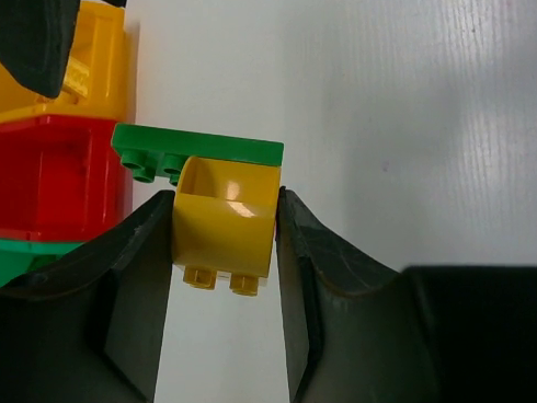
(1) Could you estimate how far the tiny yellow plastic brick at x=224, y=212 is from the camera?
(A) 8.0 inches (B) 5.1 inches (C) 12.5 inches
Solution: B
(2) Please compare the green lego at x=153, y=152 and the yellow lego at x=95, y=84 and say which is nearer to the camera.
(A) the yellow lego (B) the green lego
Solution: B
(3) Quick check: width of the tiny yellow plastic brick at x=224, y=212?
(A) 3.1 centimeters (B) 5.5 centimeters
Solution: A
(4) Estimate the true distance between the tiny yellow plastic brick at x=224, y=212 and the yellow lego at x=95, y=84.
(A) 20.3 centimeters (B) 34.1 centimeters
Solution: B
